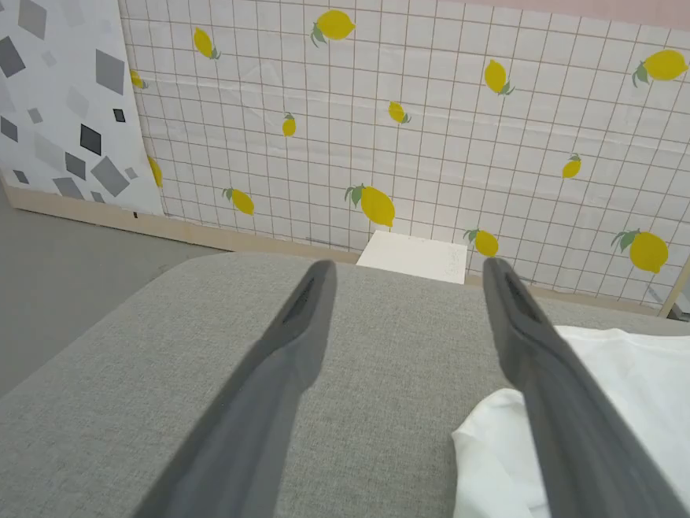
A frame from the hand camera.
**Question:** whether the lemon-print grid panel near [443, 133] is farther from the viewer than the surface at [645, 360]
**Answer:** yes

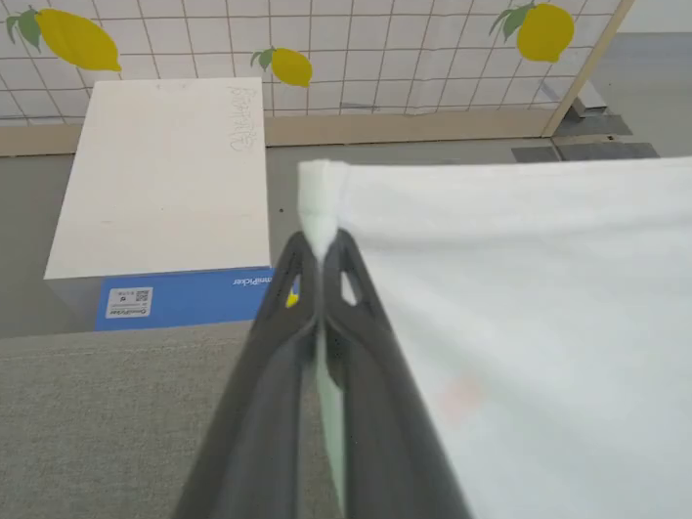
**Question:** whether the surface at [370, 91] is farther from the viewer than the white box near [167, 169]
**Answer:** yes

